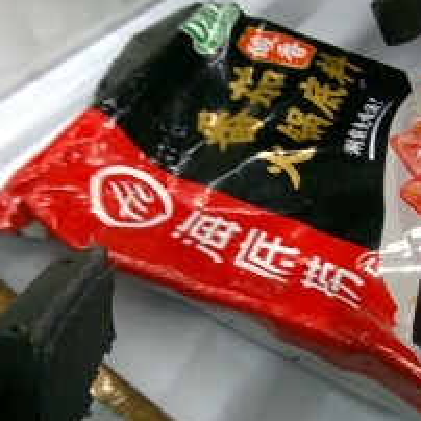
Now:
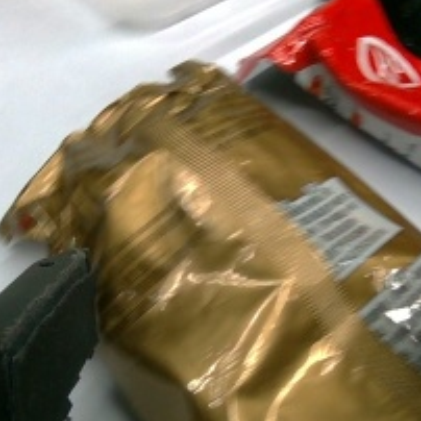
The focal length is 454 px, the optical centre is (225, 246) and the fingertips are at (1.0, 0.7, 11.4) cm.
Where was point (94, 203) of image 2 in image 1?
out of view
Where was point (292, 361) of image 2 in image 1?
out of view
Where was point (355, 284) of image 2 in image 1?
out of view
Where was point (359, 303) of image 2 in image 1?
out of view
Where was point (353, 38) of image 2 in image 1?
[84, 178]
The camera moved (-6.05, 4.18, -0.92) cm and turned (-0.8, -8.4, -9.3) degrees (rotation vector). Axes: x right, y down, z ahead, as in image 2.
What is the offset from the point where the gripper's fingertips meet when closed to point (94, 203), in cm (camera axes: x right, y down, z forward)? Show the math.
Same point in image 1: out of view, so can't triangulate
Estimated depth ≈ 10.8 cm
Right of the camera = (x - centre x) × depth / focal length = (94 - 225) × 10.8 / 454 = -3.1 cm
Down from the camera = (y - centre y) × depth / focal length = (203 - 246) × 10.8 / 454 = -1.0 cm
Offset = (right, down, depth) - fingertips = (-3.1, -1.0, 10.8) - (1.0, 0.7, 11.4) = (-4.1, -1.7, -0.6) cm
Is that point where the fingertips would close? no
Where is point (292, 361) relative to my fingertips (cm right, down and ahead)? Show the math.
Same point in image 1: out of view, so can't triangulate
Estimated depth ≈ 9.4 cm
Right of the camera = (x - centre x) × depth / focal length = (292 - 225) × 9.4 / 454 = 1.4 cm
Down from the camera = (y - centre y) × depth / focal length = (361 - 246) × 9.4 / 454 = 2.4 cm
Offset = (right, down, depth) - fingertips = (1.4, 2.4, 9.4) - (1.0, 0.7, 11.4) = (0.4, 1.7, -2.0) cm
Is that point where the fingertips would close? yes
